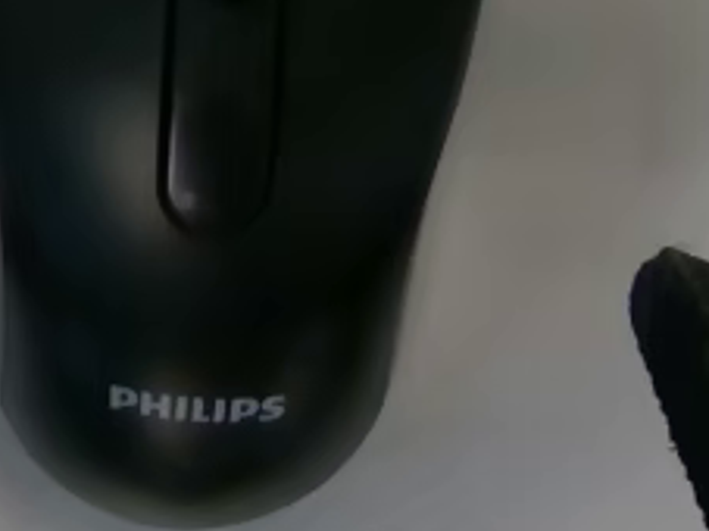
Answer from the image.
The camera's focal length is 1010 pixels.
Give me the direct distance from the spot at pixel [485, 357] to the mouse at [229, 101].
0.069 m

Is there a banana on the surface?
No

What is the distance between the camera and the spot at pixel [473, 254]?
0.152 m

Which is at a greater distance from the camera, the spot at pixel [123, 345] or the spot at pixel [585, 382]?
the spot at pixel [585, 382]

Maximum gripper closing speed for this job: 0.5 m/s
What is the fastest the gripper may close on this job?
0.5 m/s

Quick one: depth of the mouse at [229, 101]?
0.105 m

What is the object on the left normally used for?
It is used to move a pointer and click on things on a computer screen.

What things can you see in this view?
A black computer mouse and a dark gripper finger

